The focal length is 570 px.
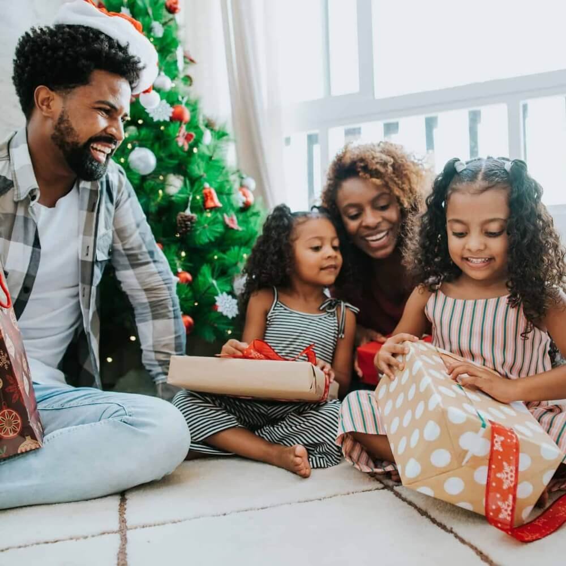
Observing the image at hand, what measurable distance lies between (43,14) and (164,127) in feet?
2.26

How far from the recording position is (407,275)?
1699 mm

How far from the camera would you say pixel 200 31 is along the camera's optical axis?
2643 mm

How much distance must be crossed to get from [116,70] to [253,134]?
3.82ft

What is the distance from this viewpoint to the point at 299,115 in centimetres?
269

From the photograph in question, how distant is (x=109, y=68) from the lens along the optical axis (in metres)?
1.45

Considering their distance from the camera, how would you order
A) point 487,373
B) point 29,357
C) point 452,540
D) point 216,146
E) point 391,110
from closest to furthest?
1. point 452,540
2. point 487,373
3. point 29,357
4. point 216,146
5. point 391,110

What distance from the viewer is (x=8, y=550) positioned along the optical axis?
0.93 m

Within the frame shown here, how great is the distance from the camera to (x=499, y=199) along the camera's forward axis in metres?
1.29

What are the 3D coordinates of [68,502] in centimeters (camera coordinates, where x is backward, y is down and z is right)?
(-115, 44, -43)

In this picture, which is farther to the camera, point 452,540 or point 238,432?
point 238,432

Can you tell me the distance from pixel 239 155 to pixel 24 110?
1.23 metres

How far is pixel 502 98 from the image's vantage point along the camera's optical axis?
2.34 meters

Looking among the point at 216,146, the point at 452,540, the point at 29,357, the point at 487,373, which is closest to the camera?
the point at 452,540

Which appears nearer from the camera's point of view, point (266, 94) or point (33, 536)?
point (33, 536)

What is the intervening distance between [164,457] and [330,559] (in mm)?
469

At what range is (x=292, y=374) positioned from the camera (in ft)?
4.30

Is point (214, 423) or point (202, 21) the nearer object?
point (214, 423)

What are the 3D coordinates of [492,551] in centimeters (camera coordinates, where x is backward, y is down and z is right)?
(-89, 42, 33)

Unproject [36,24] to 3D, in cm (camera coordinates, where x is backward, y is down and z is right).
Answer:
(-204, -93, -88)

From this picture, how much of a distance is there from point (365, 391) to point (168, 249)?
86 centimetres

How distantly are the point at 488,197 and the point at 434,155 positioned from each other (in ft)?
3.56

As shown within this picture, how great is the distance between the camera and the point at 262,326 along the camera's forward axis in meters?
1.76
